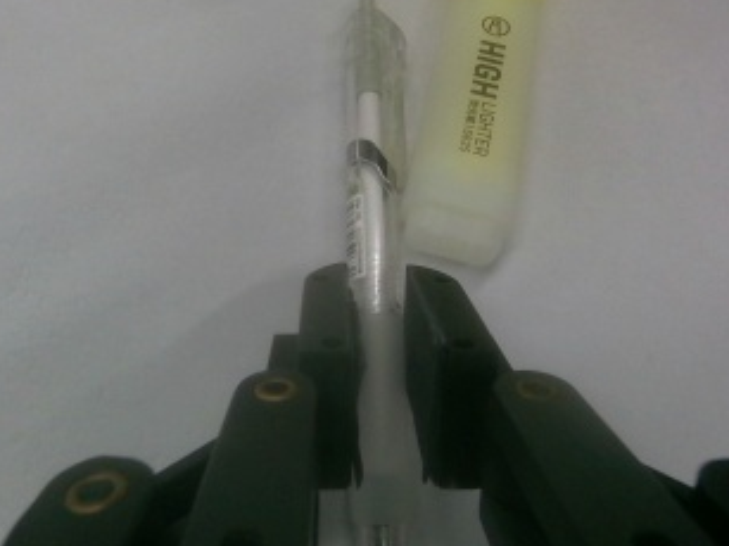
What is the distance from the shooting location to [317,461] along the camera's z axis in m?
0.063

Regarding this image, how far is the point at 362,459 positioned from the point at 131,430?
4.9 cm

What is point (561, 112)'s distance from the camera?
14.5 cm

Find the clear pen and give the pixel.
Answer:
(371, 217)

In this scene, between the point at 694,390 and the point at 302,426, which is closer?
the point at 302,426

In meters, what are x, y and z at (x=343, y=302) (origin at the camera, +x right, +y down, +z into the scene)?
(-0.004, 0.005, 0.087)

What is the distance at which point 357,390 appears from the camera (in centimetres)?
8.7

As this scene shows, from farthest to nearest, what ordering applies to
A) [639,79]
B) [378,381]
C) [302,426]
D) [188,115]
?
1. [639,79]
2. [188,115]
3. [378,381]
4. [302,426]

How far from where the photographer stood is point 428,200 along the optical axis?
0.113 meters

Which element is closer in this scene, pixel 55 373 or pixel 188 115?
pixel 55 373

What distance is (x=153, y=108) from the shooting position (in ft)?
0.431

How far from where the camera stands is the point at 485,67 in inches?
5.04

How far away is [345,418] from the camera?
3.01 inches

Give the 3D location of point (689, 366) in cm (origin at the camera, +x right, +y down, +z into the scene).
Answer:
(7.2, 2.1, 12.0)

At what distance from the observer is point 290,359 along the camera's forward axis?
3.31 inches

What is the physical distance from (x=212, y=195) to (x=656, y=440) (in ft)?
0.370

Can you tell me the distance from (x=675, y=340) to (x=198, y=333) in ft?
0.352

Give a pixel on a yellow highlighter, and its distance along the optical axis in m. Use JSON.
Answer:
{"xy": [476, 110], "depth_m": 0.122}
